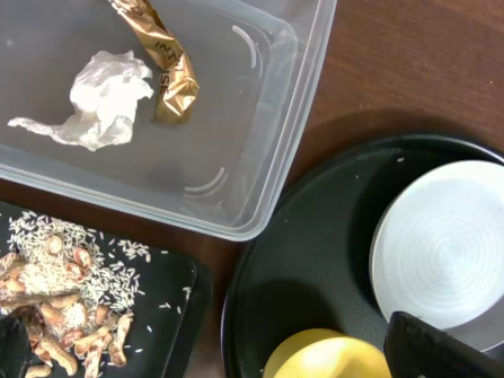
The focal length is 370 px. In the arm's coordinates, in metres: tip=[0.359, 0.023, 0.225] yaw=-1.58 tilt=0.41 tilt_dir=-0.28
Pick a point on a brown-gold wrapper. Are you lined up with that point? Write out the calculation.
Brown-gold wrapper: pixel (178, 80)
Going straight down, the gripper lands at: (178, 225)
Error right in the image ≈ -0.002 m
Error up in the image ≈ 0.118 m
Image right, in the arm's axes = (cos(yaw), sin(yaw)) = (cos(-1.58), sin(-1.58)) = (-0.009, -1.000)
Image up, in the arm's axes = (-sin(yaw), cos(yaw)) = (1.000, -0.009)
Move = error right × image right + error up × image up = -0.002 × (-0.009, -1.000) + 0.118 × (1.000, -0.009) = (0.118, 0.001) m
New position = tip + move = (0.359, 0.023) + (0.118, 0.001) = (0.477, 0.024) m
Distance to move = √(0.118² + 0.001²) = 0.118 m
Lined up (within 0.02 m)? 0.118 ≥ 0.02, so no
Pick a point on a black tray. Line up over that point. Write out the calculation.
Black tray: pixel (301, 289)
Going straight down, the gripper lands at: (178, 225)
Error right in the image ≈ 0.118 m
Error up in the image ≈ -0.060 m
Image right, in the arm's axes = (cos(yaw), sin(yaw)) = (cos(-1.58), sin(-1.58)) = (-0.009, -1.000)
Image up, in the arm's axes = (-sin(yaw), cos(yaw)) = (1.000, -0.009)
Move = error right × image right + error up × image up = 0.118 × (-0.009, -1.000) + (-0.060) × (1.000, -0.009) = (-0.061, -0.117) m
New position = tip + move = (0.359, 0.023) + (-0.061, -0.117) = (0.298, -0.094) m
Distance to move = √((-0.061)² + (-0.117)²) = 0.132 m
Lined up already (within 0.02 m)? 0.132 ≥ 0.02, so no
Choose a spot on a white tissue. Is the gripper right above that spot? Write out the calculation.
White tissue: pixel (111, 86)
Going straight down, the gripper lands at: (178, 225)
Error right in the image ≈ -0.051 m
Error up in the image ≈ 0.108 m
Image right, in the arm's axes = (cos(yaw), sin(yaw)) = (cos(-1.58), sin(-1.58)) = (-0.009, -1.000)
Image up, in the arm's axes = (-sin(yaw), cos(yaw)) = (1.000, -0.009)
Move = error right × image right + error up × image up = -0.051 × (-0.009, -1.000) + 0.108 × (1.000, -0.009) = (0.108, 0.050) m
New position = tip + move = (0.359, 0.023) + (0.108, 0.050) = (0.467, 0.073) m
Distance to move = √(0.108² + 0.050²) = 0.119 m
Lined up (within 0.02 m)? 0.119 ≥ 0.02, so no
